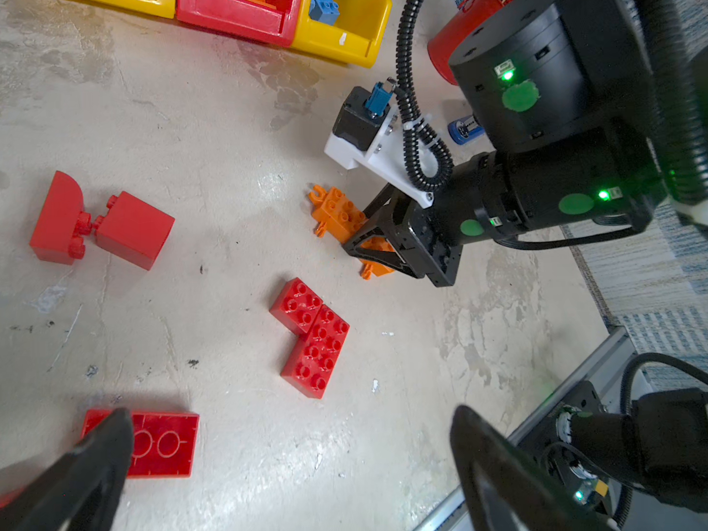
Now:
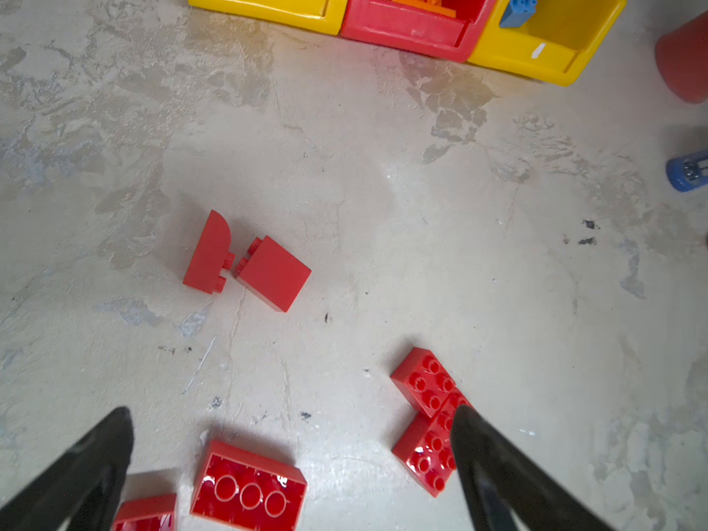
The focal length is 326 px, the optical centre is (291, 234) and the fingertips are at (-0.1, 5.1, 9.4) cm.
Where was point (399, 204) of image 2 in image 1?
[255, 164]
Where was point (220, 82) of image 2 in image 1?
[56, 60]
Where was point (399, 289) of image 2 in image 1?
[267, 236]
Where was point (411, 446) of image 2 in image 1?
[294, 363]
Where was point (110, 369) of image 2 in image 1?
out of view
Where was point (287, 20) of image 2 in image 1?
[119, 2]
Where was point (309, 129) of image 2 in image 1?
[160, 104]
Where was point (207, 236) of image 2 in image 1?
[53, 199]
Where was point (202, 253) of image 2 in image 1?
[48, 217]
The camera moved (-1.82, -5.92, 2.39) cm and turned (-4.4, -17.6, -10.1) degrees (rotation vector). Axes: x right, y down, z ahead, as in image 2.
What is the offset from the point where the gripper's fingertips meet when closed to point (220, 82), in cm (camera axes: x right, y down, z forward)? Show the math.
In image 1: (56, 60)
Lens distortion: small
With the camera's turn undone = (56, 60) rotated by (4.4, 17.6, 10.1) degrees = (208, 27)
Parallax in y = 27 - 82 = -55 px
Pixels from centre = 27 - 234 = -207 px
Depth = (focal length * move down - pixels from centre * move ahead) / parallax = (326 * (-5.92) - (-207) * 2.39) / (-55) = (-1929.92 - (-494.73)) / (-55) = -1435.19 / (-55) = 26.1 cm
Right of the camera ≈ -5.6 cm
Down from the camera ≈ -11.4 cm
Offset = (right, down, depth) - fingertips = (-5.6, -11.4, 26.1) - (-0.1, 5.1, 9.4) = (-5.5, -16.5, 16.7) cm
Would the fingertips close on that exact spot? no
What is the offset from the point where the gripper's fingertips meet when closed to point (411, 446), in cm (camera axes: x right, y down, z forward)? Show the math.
In image 1: (294, 363)
Lens distortion: small
With the camera's turn undone = (294, 363) rotated by (4.4, 17.6, 10.1) degrees = (374, 347)
Parallax in y = 347 - 446 = -99 px
Pixels from centre = 347 - 234 = 113 px
Depth = (focal length * move down - pixels from centre * move ahead) / parallax = (326 * (-5.92) - 113 * 2.39) / (-99) = (-1929.92 - 270.07) / (-99) = -2199.99 / (-99) = 22.2 cm
Right of the camera ≈ 8.2 cm
Down from the camera ≈ 13.6 cm
Offset = (right, down, depth) - fingertips = (8.2, 13.6, 22.2) - (-0.1, 5.1, 9.4) = (8.3, 8.5, 12.8) cm
Would the fingertips close on that exact spot? no
